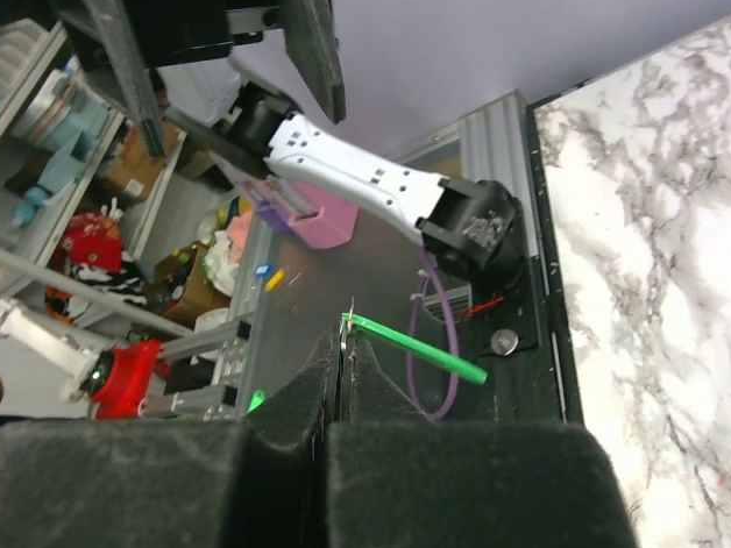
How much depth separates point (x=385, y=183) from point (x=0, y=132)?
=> Looks like 124.2 centimeters.
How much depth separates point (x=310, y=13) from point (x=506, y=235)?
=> Looks like 33.2 centimeters.
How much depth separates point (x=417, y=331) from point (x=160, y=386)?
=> Looks like 36.0 centimeters.
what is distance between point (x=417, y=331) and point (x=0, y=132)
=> Just about 191.6 centimeters.
